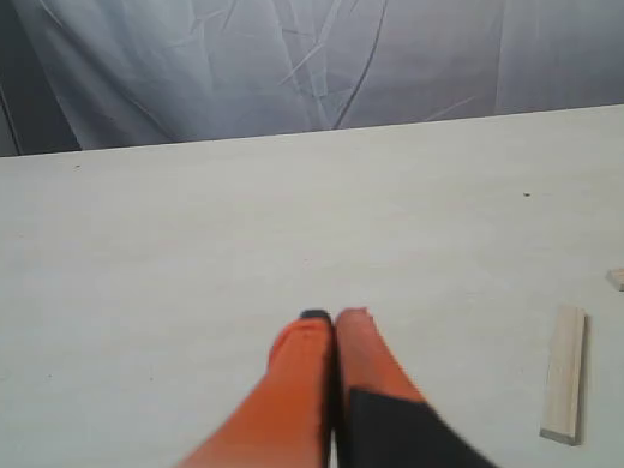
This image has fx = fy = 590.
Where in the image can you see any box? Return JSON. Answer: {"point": null}
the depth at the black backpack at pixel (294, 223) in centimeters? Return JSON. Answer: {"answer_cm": null}
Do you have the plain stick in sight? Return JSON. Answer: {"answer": true}
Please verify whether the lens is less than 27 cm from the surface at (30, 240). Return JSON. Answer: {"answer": false}
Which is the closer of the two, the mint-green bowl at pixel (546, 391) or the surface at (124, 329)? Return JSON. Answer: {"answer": null}
